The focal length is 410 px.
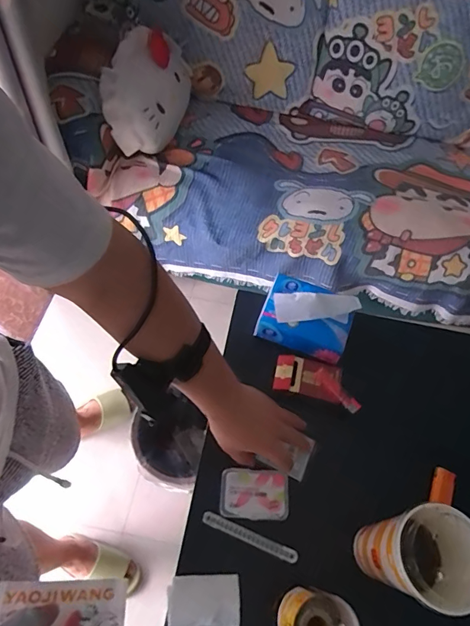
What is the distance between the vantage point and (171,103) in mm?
1255

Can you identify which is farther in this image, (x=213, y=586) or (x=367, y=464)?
(x=367, y=464)

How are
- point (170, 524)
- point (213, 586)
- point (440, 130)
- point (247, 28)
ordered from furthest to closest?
point (440, 130) → point (247, 28) → point (170, 524) → point (213, 586)

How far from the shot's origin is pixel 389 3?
3.936 feet

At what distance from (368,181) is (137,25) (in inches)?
33.08

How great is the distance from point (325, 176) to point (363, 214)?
0.199 meters

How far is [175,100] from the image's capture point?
127.4 centimetres

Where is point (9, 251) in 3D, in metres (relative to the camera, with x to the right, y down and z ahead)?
(-0.165, -0.045, 0.301)

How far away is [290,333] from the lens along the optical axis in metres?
0.619

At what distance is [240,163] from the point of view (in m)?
1.274

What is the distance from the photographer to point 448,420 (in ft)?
2.503

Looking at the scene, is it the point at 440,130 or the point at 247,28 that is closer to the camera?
the point at 247,28

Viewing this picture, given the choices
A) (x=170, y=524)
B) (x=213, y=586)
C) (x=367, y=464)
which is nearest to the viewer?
(x=213, y=586)

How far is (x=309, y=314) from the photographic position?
1.971 feet

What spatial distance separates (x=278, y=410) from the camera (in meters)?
0.538

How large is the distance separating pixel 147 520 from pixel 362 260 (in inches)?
38.18

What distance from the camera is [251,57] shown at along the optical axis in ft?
4.418

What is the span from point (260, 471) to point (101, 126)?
40.41 inches

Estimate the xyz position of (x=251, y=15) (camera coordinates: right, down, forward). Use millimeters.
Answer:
(50, -914, 1262)

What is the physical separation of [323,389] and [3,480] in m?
0.456

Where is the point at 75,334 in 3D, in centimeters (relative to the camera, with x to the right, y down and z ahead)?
(-50.9, 6.7, 131.1)

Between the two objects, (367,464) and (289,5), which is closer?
(367,464)

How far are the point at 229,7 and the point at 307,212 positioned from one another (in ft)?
2.241
